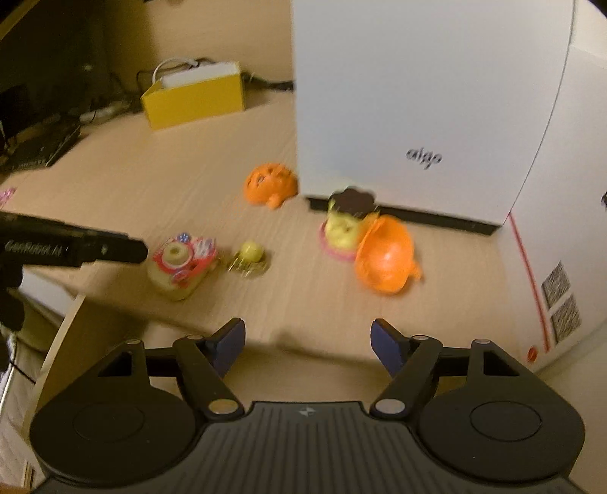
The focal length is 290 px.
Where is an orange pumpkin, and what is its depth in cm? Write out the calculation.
Location: (270, 184)
Edges: (267, 204), (277, 163)
Size in pixels = √((277 - 267)² + (204 - 163)²) = 42 px
True size ≈ 4.3 cm
Depth = focal length × true size / size in pixels = 290 × 4.3 / 42 = 29.7 cm
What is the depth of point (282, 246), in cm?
25.0
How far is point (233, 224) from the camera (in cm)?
26.7
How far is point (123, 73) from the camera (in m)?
0.569
